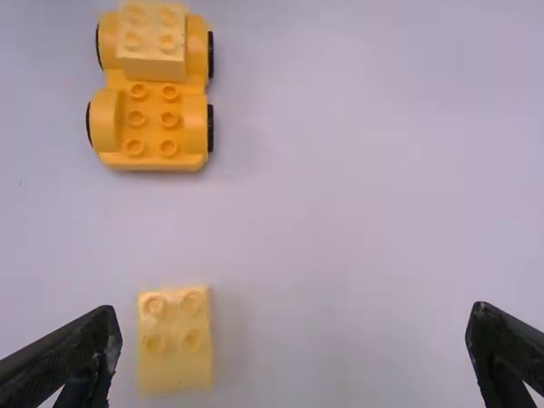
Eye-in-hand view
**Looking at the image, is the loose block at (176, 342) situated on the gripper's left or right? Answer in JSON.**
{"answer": "left"}

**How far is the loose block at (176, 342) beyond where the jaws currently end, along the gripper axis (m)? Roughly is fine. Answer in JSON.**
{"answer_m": 0.04}

